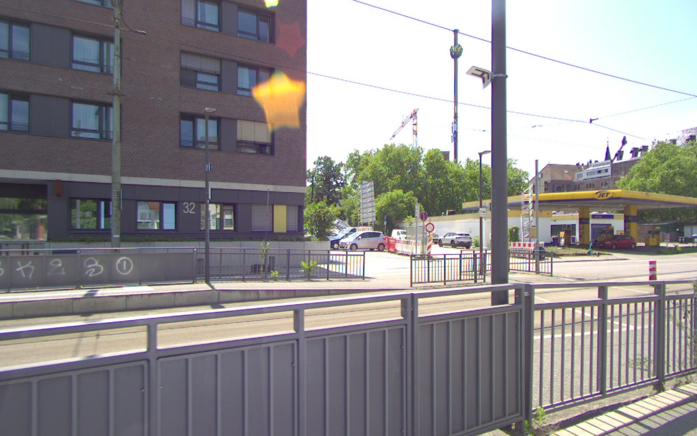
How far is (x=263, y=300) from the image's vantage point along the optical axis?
10.2 meters

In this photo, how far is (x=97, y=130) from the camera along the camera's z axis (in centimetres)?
1951

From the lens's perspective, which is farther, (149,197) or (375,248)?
(375,248)

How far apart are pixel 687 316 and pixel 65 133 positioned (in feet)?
70.0

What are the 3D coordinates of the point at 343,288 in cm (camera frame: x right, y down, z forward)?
(-14, 184, 1206)

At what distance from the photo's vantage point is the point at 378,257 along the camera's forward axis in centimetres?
2578

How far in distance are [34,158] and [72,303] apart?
12.7m

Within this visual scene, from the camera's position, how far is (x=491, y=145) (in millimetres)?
3062

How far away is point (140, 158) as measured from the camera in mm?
20120

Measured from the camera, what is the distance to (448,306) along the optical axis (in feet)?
31.1

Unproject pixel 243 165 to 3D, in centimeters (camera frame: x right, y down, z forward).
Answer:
(-543, -261, 2273)

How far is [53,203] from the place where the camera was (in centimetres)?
1829

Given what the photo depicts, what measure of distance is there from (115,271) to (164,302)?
2478mm

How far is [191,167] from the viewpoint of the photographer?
69.9 feet

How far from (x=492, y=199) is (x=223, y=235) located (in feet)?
64.1

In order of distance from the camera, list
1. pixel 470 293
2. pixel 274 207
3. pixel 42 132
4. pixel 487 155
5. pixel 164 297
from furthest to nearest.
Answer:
pixel 274 207 > pixel 42 132 > pixel 470 293 > pixel 164 297 > pixel 487 155

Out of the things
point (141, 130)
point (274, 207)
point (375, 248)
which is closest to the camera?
point (141, 130)

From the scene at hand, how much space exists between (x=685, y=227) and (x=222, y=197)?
3491 inches

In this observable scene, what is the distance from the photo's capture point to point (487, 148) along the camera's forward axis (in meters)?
3.10

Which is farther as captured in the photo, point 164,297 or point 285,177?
point 285,177

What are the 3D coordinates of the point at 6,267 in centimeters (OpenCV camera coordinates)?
(-796, 110, 985)

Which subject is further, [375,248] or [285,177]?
[375,248]

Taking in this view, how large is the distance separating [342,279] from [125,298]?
6279mm
